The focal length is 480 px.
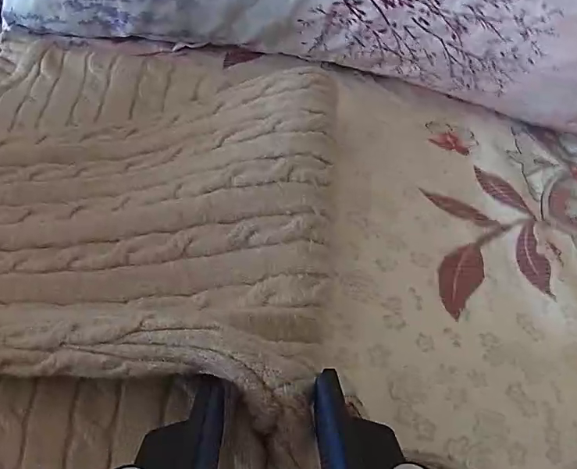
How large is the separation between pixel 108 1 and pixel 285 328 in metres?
0.183

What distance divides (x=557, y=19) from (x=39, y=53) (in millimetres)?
261

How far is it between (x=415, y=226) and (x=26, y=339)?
0.493 feet

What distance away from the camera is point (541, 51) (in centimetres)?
20.2

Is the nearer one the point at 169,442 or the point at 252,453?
the point at 169,442

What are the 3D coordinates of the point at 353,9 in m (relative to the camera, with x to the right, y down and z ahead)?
(0.030, -0.103, 0.203)

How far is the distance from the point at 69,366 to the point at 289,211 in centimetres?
8.2

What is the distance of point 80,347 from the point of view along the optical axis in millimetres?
123

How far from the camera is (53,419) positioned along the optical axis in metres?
0.120

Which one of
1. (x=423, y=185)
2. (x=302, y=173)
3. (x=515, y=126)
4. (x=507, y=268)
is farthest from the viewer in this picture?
(x=515, y=126)

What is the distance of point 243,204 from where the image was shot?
0.512 ft

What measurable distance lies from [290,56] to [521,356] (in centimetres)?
18.9

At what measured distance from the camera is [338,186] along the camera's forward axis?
0.201 metres

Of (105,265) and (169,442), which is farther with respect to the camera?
(105,265)

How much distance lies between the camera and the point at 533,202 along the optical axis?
21.6 centimetres

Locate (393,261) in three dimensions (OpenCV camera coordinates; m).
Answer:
(0.040, 0.010, 0.181)

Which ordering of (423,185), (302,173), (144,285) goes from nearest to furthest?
(144,285)
(302,173)
(423,185)

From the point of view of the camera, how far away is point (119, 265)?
14.3 cm

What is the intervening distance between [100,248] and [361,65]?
16.1 cm

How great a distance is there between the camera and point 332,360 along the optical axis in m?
0.153

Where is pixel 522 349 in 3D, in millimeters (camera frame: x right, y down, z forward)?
(89, 42, 164)

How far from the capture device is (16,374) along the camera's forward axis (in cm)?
12.1

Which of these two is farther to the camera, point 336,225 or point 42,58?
point 42,58
